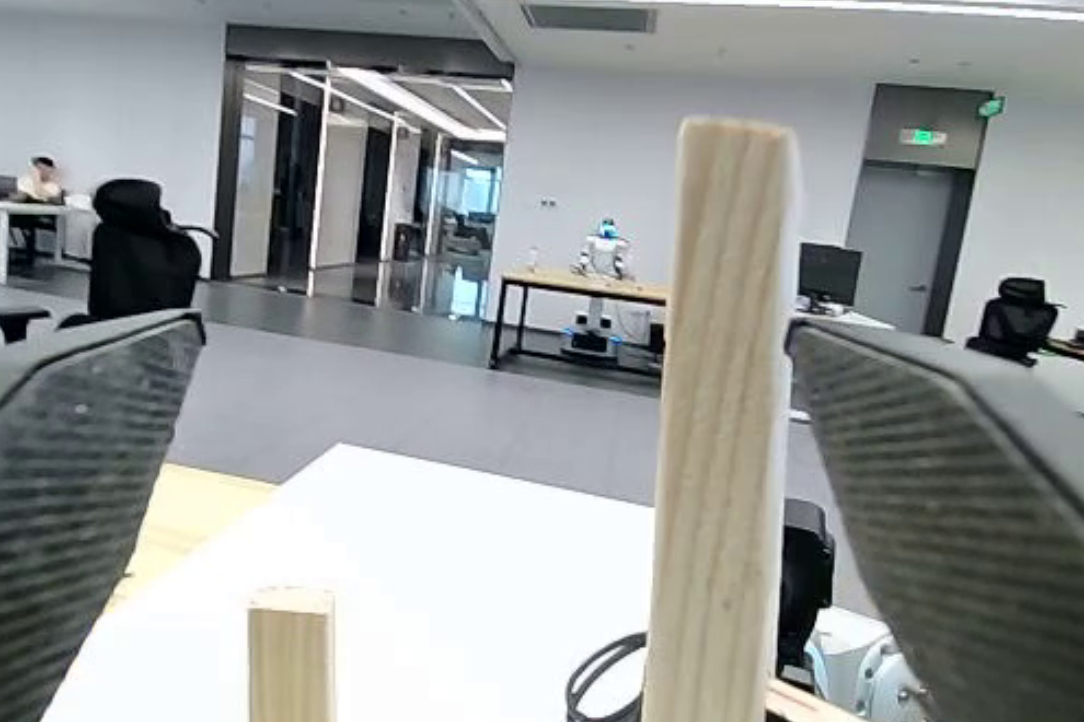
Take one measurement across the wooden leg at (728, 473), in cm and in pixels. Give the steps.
Real span ≈ 1.8 cm
Edge pixels: (659, 469), (782, 477)
Apparent span = √((782 - 659)² + (477 - 469)²) = 123 px
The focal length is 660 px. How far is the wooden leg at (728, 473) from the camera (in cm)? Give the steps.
Depth = focal length × real span / apparent span = 660 × 1.8 / 123 = 9.7 cm
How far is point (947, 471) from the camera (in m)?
0.07
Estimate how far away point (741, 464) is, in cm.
10.0
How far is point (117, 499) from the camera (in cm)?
7.3
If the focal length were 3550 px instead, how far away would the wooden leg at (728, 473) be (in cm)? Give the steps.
Depth = focal length × real span / apparent span = 3550 × 1.8 / 123 = 52.0 cm
